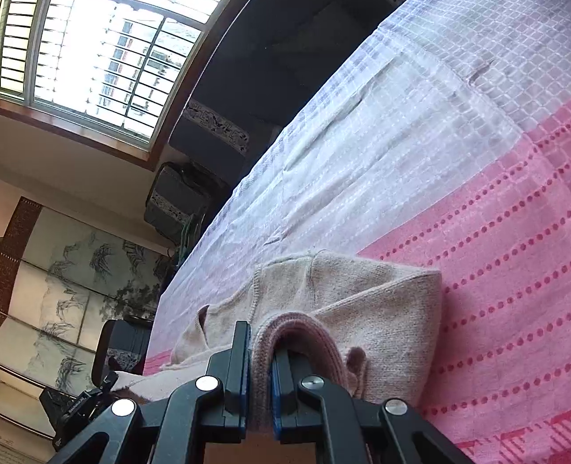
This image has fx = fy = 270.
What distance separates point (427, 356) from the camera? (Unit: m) 0.11 m.
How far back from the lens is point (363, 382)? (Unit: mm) 122 mm.
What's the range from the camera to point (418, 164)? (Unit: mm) 181 mm.
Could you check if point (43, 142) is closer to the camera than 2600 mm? Yep.
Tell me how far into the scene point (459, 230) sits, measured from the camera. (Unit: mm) 137 mm.
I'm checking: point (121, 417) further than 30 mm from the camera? Yep.
